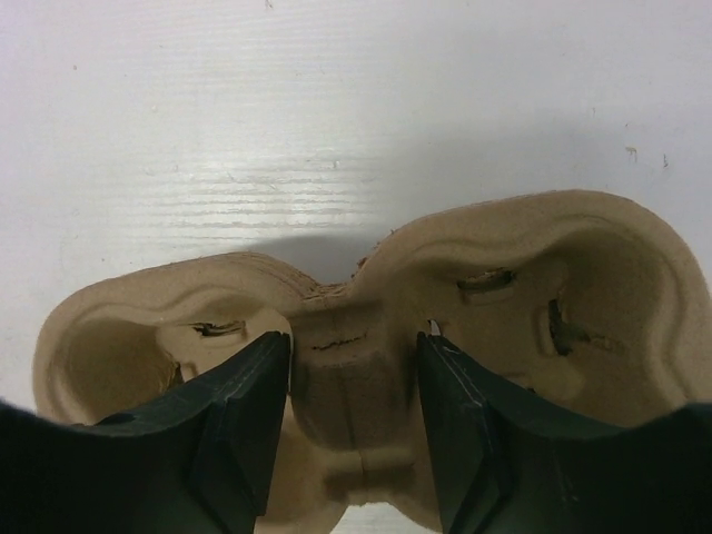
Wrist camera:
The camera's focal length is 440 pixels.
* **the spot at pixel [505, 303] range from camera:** 16.6 cm
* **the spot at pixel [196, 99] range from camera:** 20.9 cm
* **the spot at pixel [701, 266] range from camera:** 20.5 cm
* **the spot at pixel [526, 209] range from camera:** 12.6 cm
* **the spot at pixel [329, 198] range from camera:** 21.1 cm
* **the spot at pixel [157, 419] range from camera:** 6.9 cm
